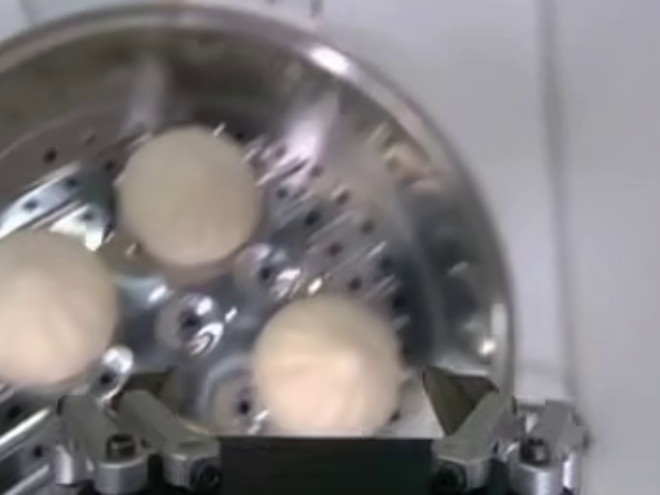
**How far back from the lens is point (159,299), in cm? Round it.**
33

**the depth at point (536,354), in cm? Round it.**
55

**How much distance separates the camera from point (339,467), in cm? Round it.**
16

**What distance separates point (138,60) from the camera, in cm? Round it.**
33

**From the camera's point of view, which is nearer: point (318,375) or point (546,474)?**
point (546,474)

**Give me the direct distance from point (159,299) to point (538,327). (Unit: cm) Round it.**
35

